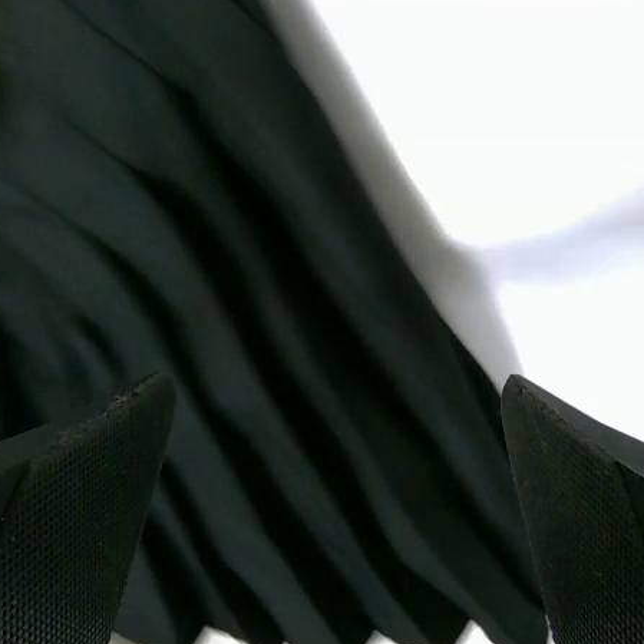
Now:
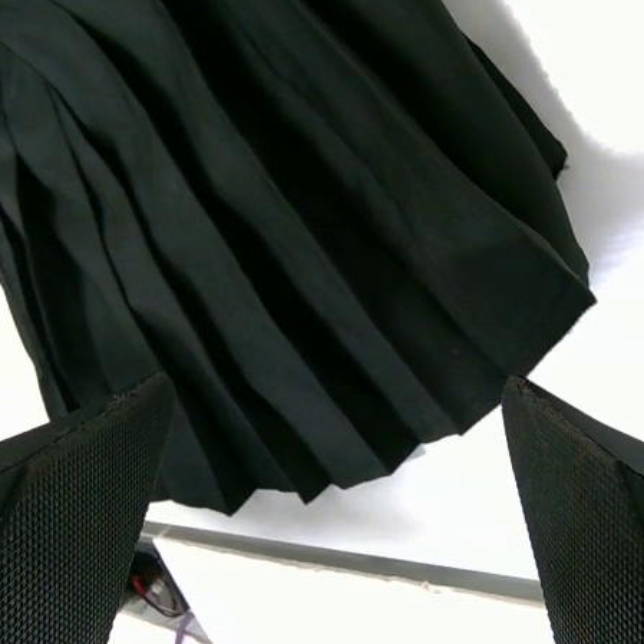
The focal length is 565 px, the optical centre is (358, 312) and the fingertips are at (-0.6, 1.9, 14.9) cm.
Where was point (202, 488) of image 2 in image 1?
[154, 628]
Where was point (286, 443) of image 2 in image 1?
[246, 605]
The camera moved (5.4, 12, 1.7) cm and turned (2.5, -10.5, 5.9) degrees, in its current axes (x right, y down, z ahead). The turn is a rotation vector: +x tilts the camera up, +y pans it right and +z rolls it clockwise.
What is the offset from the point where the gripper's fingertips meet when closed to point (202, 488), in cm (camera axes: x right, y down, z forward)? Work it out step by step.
Match in image 1: (154, 628)
Lens distortion: small
With the camera's turn undone = (154, 628) rotated by (-2.5, 10.5, -5.9) degrees = (295, 661)
Shift in y = 661 - 488 = 173 px
Pixels from centre = 661 - 312 = 349 px
Depth = (focal length * move down - pixels from centre * move ahead) / shift = (565 * 12 - 349 * 1.7) / 173 = (6780 - 593.3) / 173 = 6186.7 / 173 = 35.8 cm
Right of the camera = (x - centre x) * depth / focal length = (202 - 358) * 35.8 / 565 = -9.9 cm
Down from the camera = (y - centre y) * depth / focal length = (488 - 312) * 35.8 / 565 = 11.2 cm
Offset = (right, down, depth) - fingertips = (-9.9, 11.2, 35.8) - (-0.6, 1.9, 14.9) = (-9.3, 9.3, 20.9) cm
Between the fingers? no
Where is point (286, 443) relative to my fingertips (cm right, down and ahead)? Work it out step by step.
Match in image 1: (246, 605)
Lens distortion: small
With the camera's turn undone = (246, 605) rotated by (-2.5, 10.5, -5.9) degrees = (381, 637)
Shift in y = 637 - 443 = 194 px
Pixels from centre = 637 - 312 = 325 px
Depth = (focal length * move down - pixels from centre * move ahead) / shift = (565 * 12 - 325 * 1.7) / 194 = (6780 - 552.5) / 194 = 6227.5 / 194 = 32.1 cm
Right of the camera = (x - centre x) * depth / focal length = (286 - 358) * 32.1 / 565 = -4.1 cm
Down from the camera = (y - centre y) * depth / focal length = (443 - 312) * 32.1 / 565 = 7.4 cm
Offset = (right, down, depth) - fingertips = (-4.1, 7.4, 32.1) - (-0.6, 1.9, 14.9) = (-3.5, 5.5, 17.2) cm
Between the fingers? no
